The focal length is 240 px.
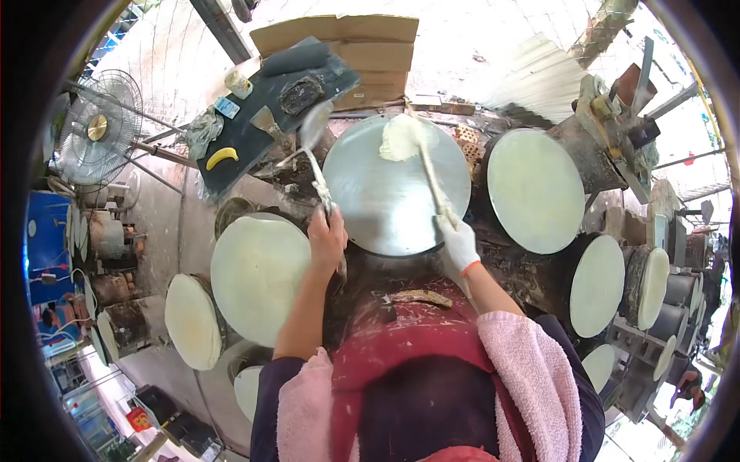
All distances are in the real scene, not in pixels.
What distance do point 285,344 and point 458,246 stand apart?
40.2cm

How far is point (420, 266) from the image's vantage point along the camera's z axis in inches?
52.91

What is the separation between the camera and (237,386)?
0.594m

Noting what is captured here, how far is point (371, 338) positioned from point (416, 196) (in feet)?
1.310

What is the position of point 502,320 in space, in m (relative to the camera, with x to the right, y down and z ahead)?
(0.144, 0.093, 0.260)

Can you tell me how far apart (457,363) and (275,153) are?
0.693 m

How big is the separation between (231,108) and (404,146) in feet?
1.862

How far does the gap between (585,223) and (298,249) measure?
6.711ft

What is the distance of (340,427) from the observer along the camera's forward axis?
0.568 feet

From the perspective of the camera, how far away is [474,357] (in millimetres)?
225

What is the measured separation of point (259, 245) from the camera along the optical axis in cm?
56.2

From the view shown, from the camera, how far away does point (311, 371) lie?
205 mm

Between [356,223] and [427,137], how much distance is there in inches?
11.78

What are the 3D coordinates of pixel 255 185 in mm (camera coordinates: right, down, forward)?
(-863, -399, 1355)

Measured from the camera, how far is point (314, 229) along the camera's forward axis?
38.0cm

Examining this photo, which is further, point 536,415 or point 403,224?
point 403,224

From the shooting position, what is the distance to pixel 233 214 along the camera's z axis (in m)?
1.046

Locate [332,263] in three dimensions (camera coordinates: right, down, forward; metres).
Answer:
(-0.091, 0.030, 0.391)

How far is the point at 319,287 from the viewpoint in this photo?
0.389 metres
